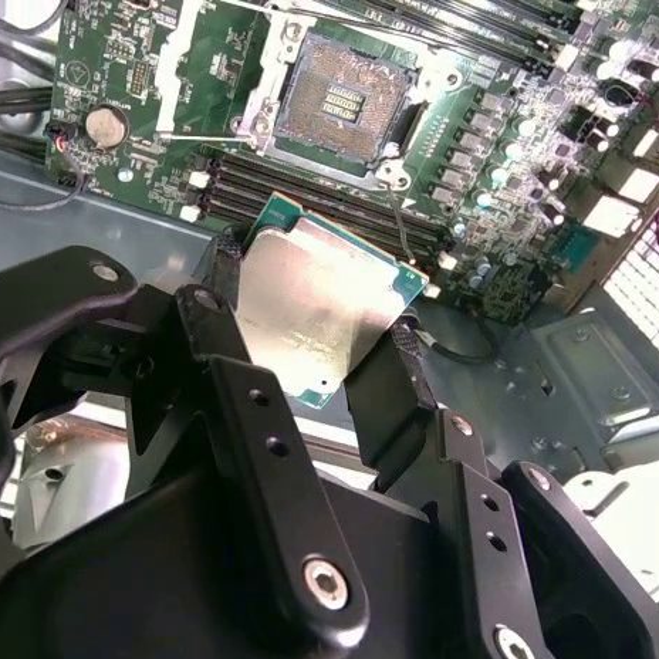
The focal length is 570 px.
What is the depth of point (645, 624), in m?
0.085
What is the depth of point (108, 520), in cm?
7.0
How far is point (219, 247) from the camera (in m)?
0.147
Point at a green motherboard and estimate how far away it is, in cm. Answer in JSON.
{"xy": [477, 120], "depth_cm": 28.4}
